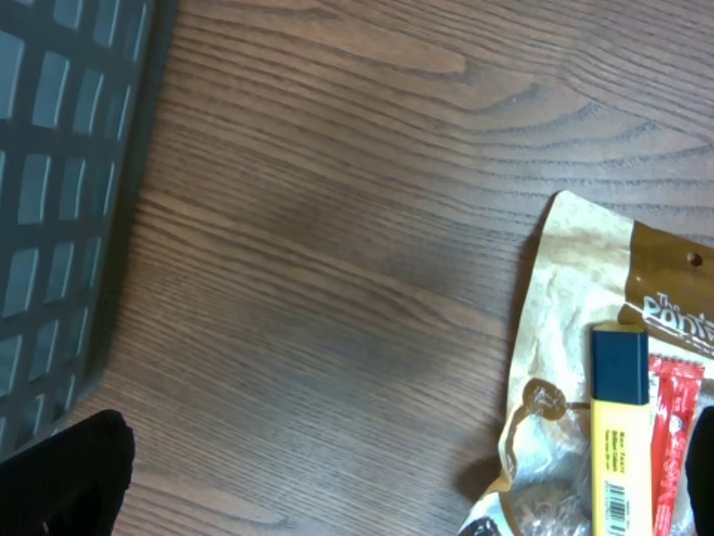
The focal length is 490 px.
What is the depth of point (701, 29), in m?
0.24
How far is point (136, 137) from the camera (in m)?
0.26
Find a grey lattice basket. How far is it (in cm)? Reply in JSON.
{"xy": [27, 81], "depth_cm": 15.6}
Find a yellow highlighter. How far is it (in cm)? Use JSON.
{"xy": [619, 341], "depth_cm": 21.9}
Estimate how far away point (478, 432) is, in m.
0.28
